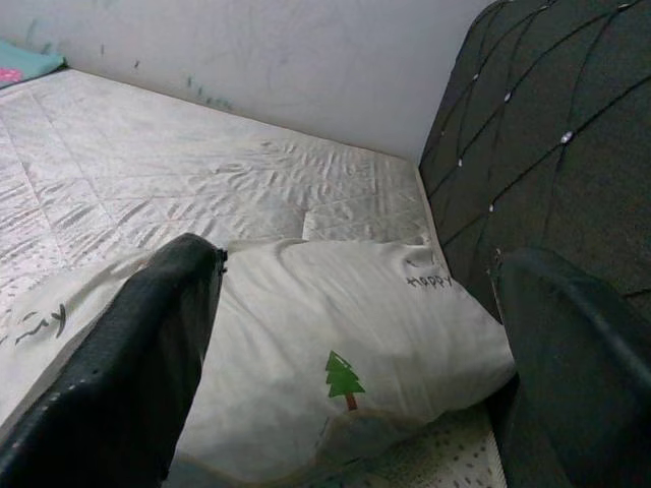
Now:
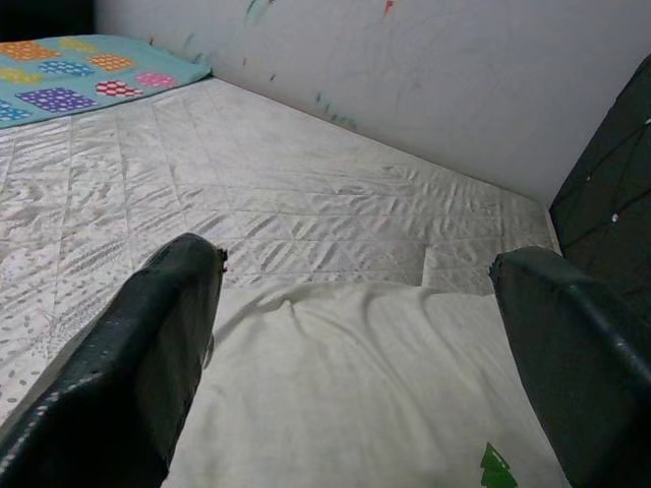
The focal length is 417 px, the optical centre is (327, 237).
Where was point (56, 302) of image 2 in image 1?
out of view
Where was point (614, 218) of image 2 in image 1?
[460, 162]
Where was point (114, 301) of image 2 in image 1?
on the gripper
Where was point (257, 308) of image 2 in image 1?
[113, 275]
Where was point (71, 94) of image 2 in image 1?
out of view
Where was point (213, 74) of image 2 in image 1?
[67, 65]
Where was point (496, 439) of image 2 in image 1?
[339, 347]
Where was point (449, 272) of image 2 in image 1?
[327, 231]
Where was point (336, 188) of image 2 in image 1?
[213, 168]
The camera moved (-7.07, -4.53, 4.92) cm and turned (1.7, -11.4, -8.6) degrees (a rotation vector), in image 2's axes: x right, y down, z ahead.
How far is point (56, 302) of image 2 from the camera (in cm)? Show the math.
Same point in image 1: out of view, so can't triangulate
Depth by eye ≈ 54.0 cm
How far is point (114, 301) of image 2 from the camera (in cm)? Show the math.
Same point in image 1: it moves with the camera, so can't triangulate
Depth by eye ≈ 6.8 cm
